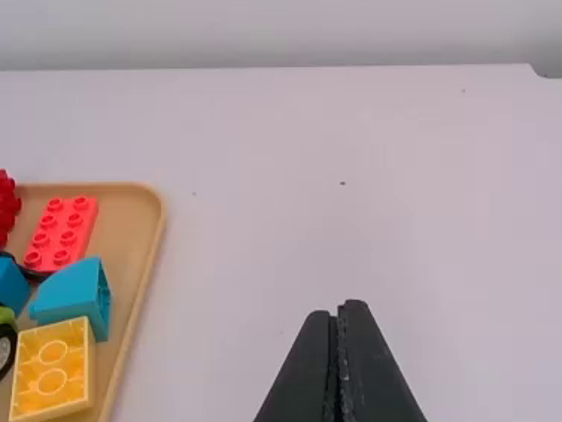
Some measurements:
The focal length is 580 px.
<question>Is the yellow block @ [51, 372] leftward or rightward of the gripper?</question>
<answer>Left.</answer>
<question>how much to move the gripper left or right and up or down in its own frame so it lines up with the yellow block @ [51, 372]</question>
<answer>Left: 132 millimeters; down: 147 millimeters.</answer>
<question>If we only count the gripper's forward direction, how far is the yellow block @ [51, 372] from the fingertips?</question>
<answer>Approx. 120 millimeters.</answer>
